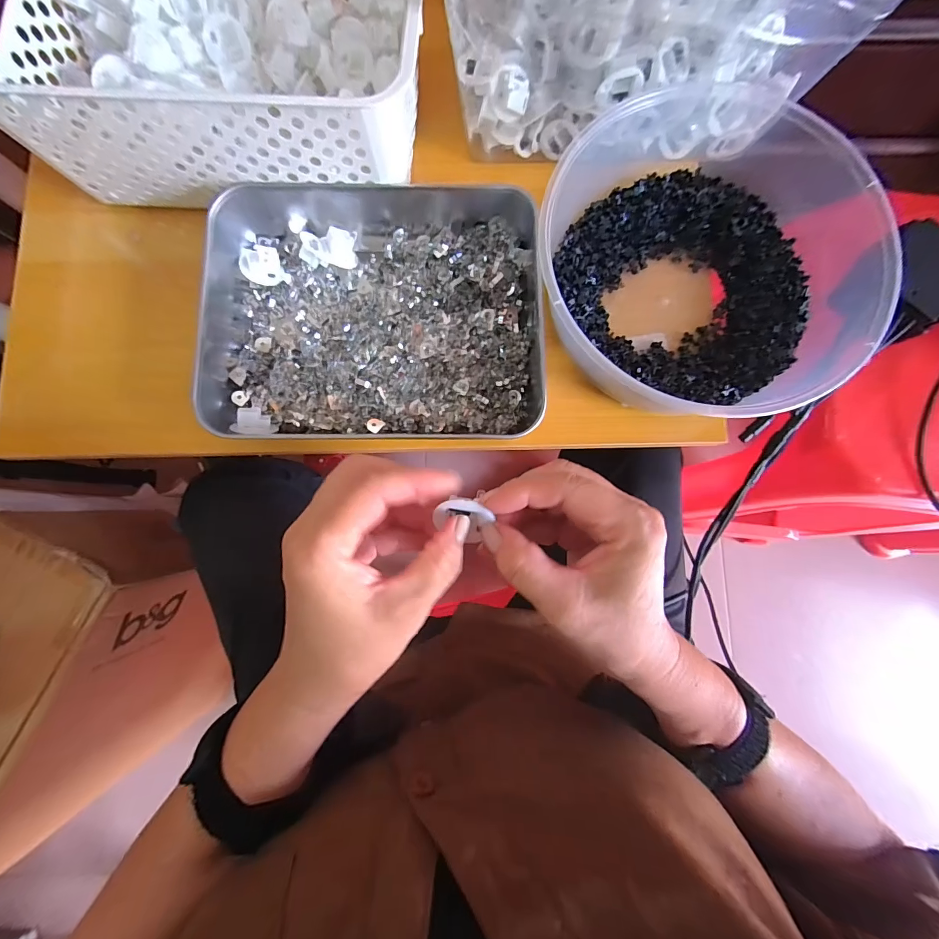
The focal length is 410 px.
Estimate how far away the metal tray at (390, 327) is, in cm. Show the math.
Edge pixels: (199, 310), (542, 310)
True size: about 27.5 cm
Size in pixels = 542 - 199 = 343 px
Depth = focal length * true size / size in pixels = 410 * 27.5 / 343 = 32.9 cm
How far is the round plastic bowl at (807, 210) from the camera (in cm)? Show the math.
Edge pixels: (540, 249), (901, 249)
True size: about 28.1 cm
Size in pixels = 901 - 540 = 361 px
Depth = focal length * true size / size in pixels = 410 * 28.1 / 361 = 31.9 cm
